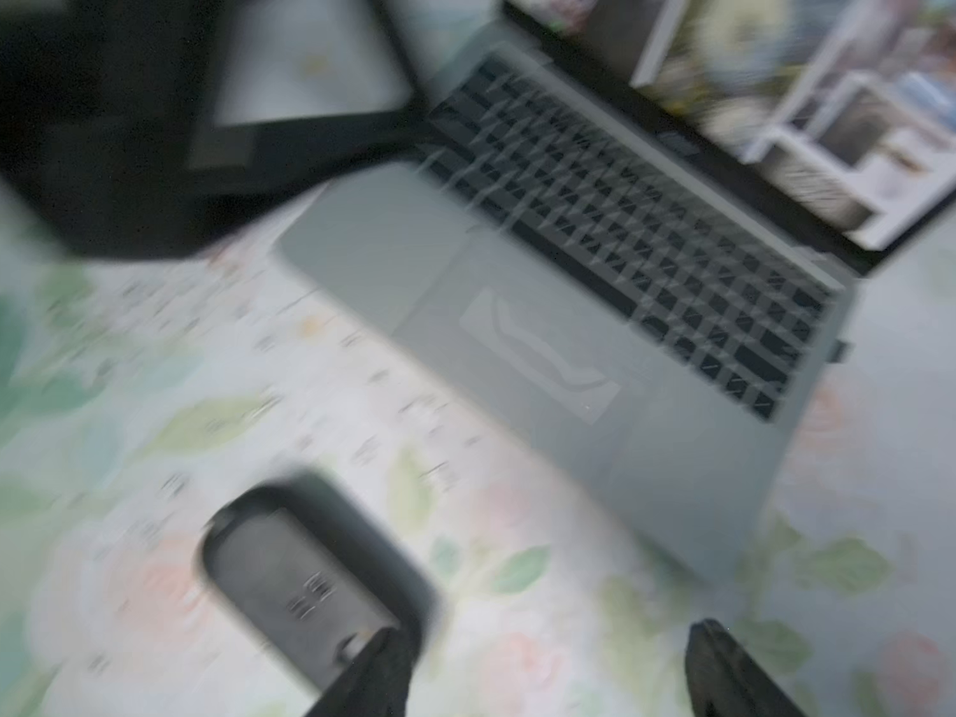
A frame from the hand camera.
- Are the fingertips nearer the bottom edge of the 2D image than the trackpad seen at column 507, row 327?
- Yes.
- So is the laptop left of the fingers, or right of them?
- right
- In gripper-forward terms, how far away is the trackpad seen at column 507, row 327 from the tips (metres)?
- 0.185 m forward.
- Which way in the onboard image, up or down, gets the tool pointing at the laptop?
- In the picture, up.
